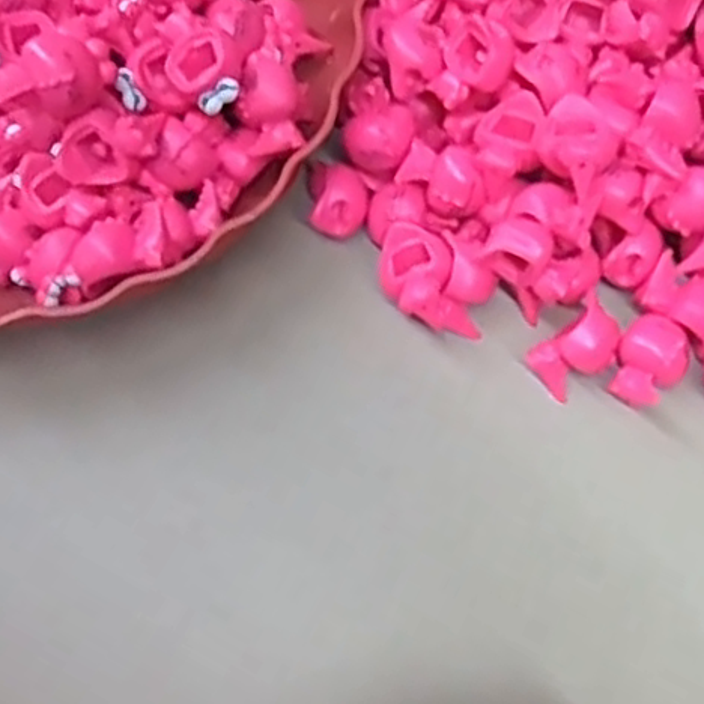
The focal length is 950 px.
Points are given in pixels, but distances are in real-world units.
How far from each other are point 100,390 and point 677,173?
0.699ft

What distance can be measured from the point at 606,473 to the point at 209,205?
0.545 ft

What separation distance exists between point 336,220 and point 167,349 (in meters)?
0.076

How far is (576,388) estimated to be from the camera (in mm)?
328

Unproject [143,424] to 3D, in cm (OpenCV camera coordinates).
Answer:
(-7.2, 2.5, 34.3)

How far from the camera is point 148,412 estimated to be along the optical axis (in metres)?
0.344

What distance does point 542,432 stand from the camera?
0.326m

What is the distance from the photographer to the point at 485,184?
1.051ft

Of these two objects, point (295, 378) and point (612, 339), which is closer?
point (612, 339)

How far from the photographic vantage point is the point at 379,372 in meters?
0.339

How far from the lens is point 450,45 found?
1.068 feet

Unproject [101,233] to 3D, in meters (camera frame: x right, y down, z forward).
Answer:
(-0.079, -0.038, 0.308)

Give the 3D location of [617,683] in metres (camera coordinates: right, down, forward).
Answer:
(0.082, 0.102, 0.291)

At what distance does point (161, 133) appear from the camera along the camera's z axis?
12.85 inches

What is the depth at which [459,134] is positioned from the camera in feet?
1.090

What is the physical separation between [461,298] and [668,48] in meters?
0.111

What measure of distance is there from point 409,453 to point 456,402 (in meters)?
0.024

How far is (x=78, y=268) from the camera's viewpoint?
0.313 m

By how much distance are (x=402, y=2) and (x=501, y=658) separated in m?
0.233
